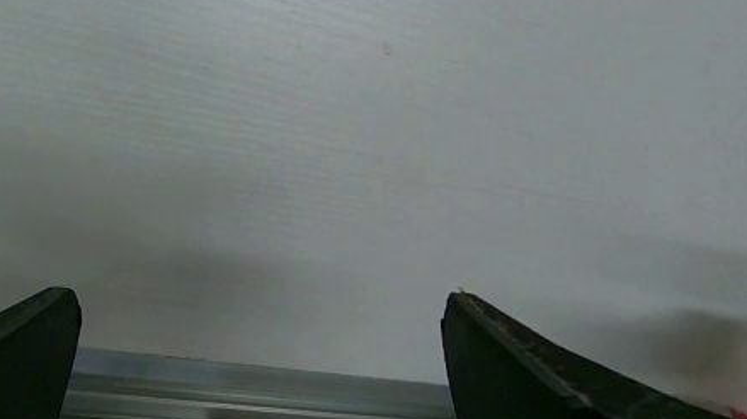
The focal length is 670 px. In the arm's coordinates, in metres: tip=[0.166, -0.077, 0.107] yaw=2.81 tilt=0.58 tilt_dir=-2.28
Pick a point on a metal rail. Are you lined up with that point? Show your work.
Metal rail: pixel (136, 409)
Spot straight below the gripper: (204, 184)
Offset right in the image ≈ -0.030 m
Offset up in the image ≈ -0.100 m
Image right, in the arm's axes = (cos(yaw), sin(yaw)) = (cos(2.81), sin(2.81)) = (-0.946, 0.326)
Image up, in the arm's axes = (-sin(yaw), cos(yaw)) = (-0.326, -0.946)
Move = offset right × image right + offset up × image up = -0.030 × (-0.946, 0.326) + (-0.100) × (-0.326, -0.946) = (0.061, 0.085) m
New position = tip + move = (0.166, -0.077) + (0.061, 0.085) = (0.227, 0.008) m
Distance to move = √(0.061² + 0.085²) = 0.105 m
Lined up (within 0.02 m)? 0.105 ≥ 0.02, so no
